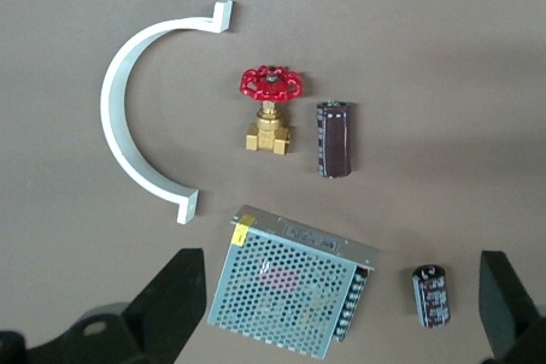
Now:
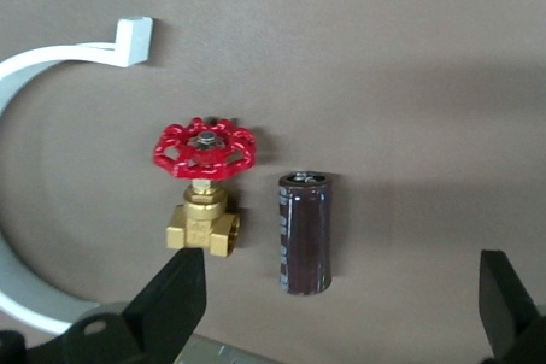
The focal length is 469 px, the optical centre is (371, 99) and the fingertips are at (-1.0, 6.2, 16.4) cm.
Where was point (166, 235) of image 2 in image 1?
[246, 141]
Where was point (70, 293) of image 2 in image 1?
[179, 183]
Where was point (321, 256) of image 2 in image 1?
[345, 153]
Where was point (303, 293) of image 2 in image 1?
[332, 177]
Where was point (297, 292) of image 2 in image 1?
[328, 176]
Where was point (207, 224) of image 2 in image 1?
[272, 133]
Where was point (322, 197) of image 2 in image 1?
[344, 115]
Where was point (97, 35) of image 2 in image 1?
[195, 12]
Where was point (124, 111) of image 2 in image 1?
[214, 62]
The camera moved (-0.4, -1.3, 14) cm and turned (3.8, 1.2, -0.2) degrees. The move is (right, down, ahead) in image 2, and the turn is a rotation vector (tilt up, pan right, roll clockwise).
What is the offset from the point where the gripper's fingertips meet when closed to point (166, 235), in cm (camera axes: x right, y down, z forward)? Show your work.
Match in image 1: (246, 141)
Lens distortion: small
Without the rotation = (246, 141) rotated by (-3.8, -1.2, 0.2) degrees = (234, 172)
Shift in x = 234 - 166 = 68 px
Pixels from centre = 234 - 371 = -137 px
Depth = (focal length * move right - pixels from centre * move ahead) / shift = (469 * (-0.4) - (-137) * 14) / 68 = (-187.6 - (-1918)) / 68 = 1730.4 / 68 = 25.4 cm
Right of the camera ~ -11.2 cm
Down from the camera ~ 7.5 cm
Offset = (right, down, depth) - fingertips = (-11.2, 7.5, 25.4) - (-1.0, 6.2, 16.4) = (-10.2, 1.3, 9.0) cm
Would the fingertips close on that exact spot? no
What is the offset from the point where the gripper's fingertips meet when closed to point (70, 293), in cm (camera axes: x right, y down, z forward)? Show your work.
Match in image 1: (179, 183)
Lens distortion: small
Without the rotation = (179, 183) rotated by (-3.8, -1.2, 0.2) degrees = (164, 216)
Shift in x = 164 - 70 = 94 px
Pixels from centre = 164 - 371 = -207 px
Depth = (focal length * move right - pixels from centre * move ahead) / shift = (469 * (-0.4) - (-207) * 14) / 94 = (-187.6 - (-2898)) / 94 = 2710.4 / 94 = 28.8 cm
Right of the camera ~ -18.7 cm
Down from the camera ~ 12.1 cm
Offset = (right, down, depth) - fingertips = (-18.7, 12.1, 28.8) - (-1.0, 6.2, 16.4) = (-17.7, 5.9, 12.4) cm
Would the fingertips close on that exact spot? no
